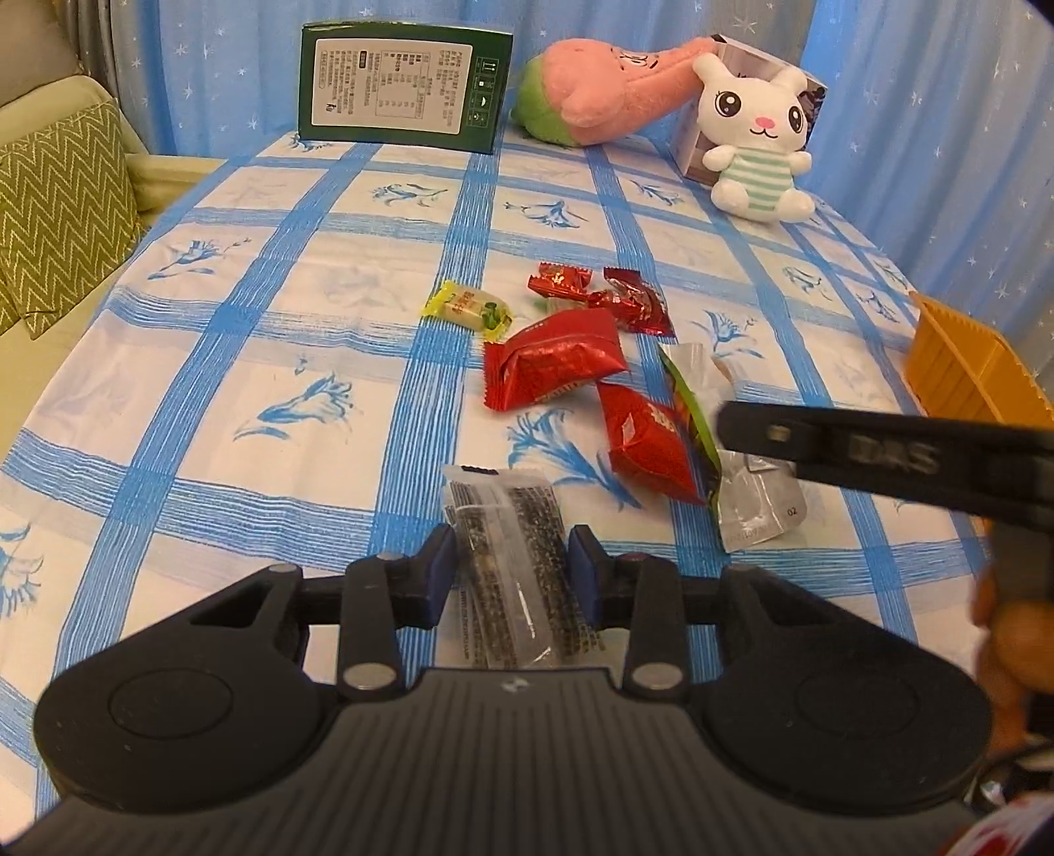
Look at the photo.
Using only one horizontal arrow key, which one, left or right, walks a crosshair from the yellow-green candy seen at column 468, row 308 onto the silver pouch?
Options: right | left
right
To stop the silver pouch from being pushed sideways into the yellow-green candy seen at column 468, row 308, which side of the silver pouch should a stopper go on, left or right, as the camera sees it?
Options: right | left
left
In photo terms, if a rope tied to the white bunny plush seen at column 758, row 139 is pulled rightwards, does the white bunny plush seen at column 758, row 139 move away from the centre or toward the centre?
Options: toward the centre | away from the centre
away from the centre
With 12 o'clock as straight ahead, which is closer to the direction of the white bunny plush seen at column 758, row 139 for a viewer in front of the camera looking back at it: 9 o'clock or 3 o'clock?
Options: 3 o'clock | 9 o'clock
9 o'clock
If a flash went off at the camera, which object would its light reach first, the pink plush seen at column 607, row 89 or the yellow-green candy seen at column 468, row 308?
Options: the pink plush | the yellow-green candy
the yellow-green candy
Suppose the pink plush seen at column 607, row 89 were placed in the yellow-green candy seen at column 468, row 308's spot. Would it appear smaller in the camera image than it does now?
Options: yes | no
no
